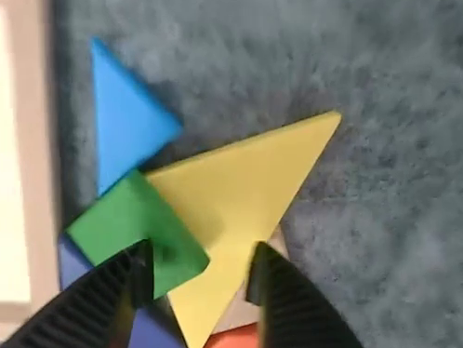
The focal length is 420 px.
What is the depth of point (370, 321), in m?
0.153
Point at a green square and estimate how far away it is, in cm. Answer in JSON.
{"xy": [131, 214], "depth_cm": 12.8}
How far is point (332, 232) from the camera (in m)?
0.142
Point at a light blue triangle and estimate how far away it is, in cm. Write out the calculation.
Position in the image: (135, 126)
Edges: (96, 116), (170, 113)
Size in pixels = sqrt((170 - 96)^2 + (116 - 113)^2) = 74 px
Physical size: about 2.2 cm
Distance = focal length * physical size / size in pixels = 420 * 2.2 / 74 = 12.5 cm
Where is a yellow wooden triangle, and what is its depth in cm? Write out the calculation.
Position in the image: (230, 192)
Edges: (160, 169), (269, 236)
Size in pixels = sqrt((269 - 160)^2 + (236 - 169)^2) = 128 px
Physical size: about 4.1 cm
Distance = focal length * physical size / size in pixels = 420 * 4.1 / 128 = 13.5 cm
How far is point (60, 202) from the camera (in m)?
0.140
